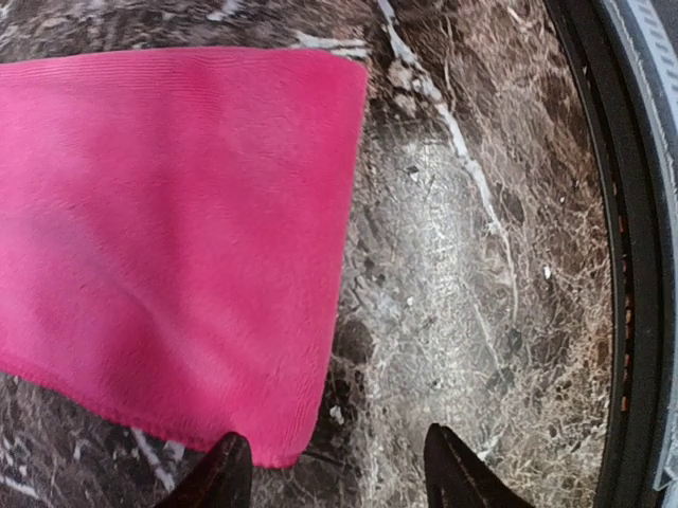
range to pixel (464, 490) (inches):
2.4
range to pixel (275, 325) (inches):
4.4
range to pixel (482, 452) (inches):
5.1
